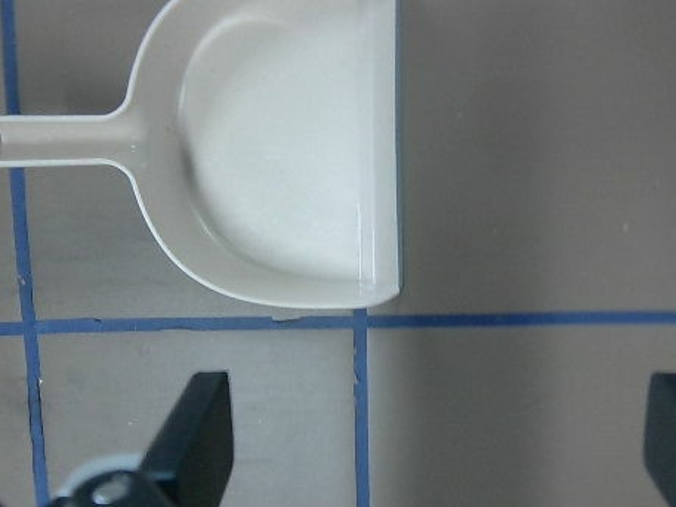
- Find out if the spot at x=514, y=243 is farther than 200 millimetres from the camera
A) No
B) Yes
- B
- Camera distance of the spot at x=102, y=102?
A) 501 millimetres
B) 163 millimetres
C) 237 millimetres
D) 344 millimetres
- A
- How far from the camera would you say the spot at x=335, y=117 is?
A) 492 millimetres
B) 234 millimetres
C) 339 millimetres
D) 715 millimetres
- A
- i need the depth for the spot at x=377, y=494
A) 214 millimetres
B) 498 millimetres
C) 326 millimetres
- B
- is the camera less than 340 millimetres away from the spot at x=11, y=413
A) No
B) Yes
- A
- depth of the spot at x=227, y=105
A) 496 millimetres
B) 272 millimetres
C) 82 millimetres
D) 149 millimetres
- A
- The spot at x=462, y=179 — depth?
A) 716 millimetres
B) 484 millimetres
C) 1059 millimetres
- B
